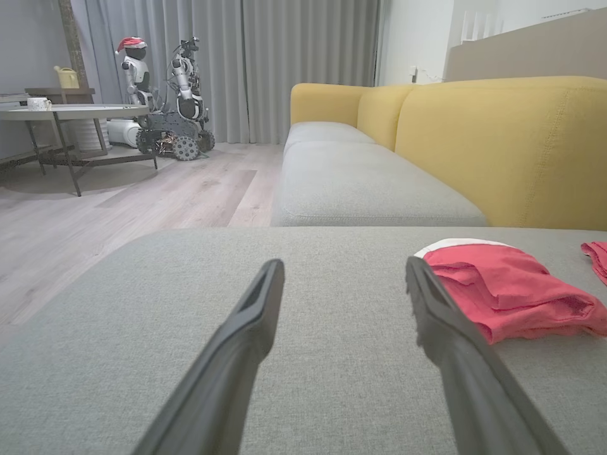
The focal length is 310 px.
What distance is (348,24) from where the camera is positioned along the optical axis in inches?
131.65

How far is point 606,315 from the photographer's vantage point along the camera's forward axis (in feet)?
0.811

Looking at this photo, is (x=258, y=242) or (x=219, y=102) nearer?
(x=258, y=242)

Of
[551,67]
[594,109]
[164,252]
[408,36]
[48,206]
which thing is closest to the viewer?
[164,252]

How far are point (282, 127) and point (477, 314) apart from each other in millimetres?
3696

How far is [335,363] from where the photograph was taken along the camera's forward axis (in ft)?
0.902

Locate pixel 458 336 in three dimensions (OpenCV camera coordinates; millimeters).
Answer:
(36, 25, 66)

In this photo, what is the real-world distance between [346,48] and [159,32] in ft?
6.389

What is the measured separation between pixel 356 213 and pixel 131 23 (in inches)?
149.21

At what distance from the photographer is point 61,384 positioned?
0.271 metres

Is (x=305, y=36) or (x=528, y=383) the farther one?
(x=305, y=36)

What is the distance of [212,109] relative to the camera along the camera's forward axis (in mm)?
3644

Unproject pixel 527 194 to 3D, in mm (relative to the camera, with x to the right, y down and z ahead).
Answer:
(546, -83, 696)

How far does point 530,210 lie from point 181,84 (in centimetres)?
276.6

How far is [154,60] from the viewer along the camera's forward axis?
11.377 feet

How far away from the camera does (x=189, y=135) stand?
290.9cm

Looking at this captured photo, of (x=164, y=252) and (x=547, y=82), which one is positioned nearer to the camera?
(x=164, y=252)

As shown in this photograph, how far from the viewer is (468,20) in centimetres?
165.0

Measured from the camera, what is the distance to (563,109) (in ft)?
2.034

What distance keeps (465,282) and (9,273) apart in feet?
4.757

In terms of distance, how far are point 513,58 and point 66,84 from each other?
3056 mm

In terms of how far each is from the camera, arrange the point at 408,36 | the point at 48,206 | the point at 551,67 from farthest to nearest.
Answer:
the point at 408,36 → the point at 48,206 → the point at 551,67

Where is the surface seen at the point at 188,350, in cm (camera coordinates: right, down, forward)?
(-10.6, 11.5, 29.6)
